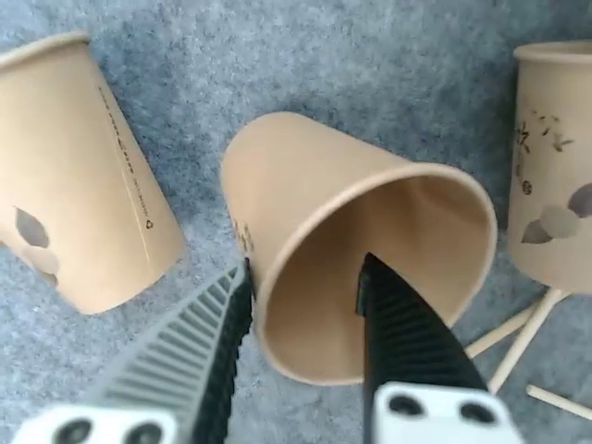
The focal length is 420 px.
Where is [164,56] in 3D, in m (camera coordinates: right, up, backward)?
(-0.054, 0.070, -0.175)

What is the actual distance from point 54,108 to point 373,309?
4.46 inches

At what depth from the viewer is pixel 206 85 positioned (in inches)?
7.03

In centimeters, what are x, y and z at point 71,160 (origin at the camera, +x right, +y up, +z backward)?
(-7.2, 2.0, -13.5)

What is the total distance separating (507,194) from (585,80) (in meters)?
0.078

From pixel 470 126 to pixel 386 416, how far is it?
5.98 inches

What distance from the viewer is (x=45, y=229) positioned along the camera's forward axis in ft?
0.456

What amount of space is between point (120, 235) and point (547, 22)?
0.191 m

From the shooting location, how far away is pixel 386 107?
0.184 metres

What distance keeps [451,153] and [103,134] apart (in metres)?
0.145

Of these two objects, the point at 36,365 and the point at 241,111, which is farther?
the point at 36,365

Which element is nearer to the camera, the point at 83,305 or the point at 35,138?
the point at 35,138

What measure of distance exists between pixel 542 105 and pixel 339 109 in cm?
7.7

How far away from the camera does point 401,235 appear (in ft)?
0.527

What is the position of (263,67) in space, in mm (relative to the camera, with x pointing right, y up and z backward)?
(-13, 66, -177)

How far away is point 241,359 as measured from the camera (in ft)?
0.732

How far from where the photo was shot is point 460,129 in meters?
0.188

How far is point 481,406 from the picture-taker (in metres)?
0.075

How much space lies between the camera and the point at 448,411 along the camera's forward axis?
0.074 m

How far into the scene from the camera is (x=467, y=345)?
0.737 feet

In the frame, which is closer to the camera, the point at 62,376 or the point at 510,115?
the point at 510,115

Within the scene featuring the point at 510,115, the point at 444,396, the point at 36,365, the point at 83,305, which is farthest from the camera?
the point at 36,365

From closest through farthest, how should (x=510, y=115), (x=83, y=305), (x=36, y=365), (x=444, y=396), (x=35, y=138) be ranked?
(x=444, y=396) → (x=35, y=138) → (x=83, y=305) → (x=510, y=115) → (x=36, y=365)
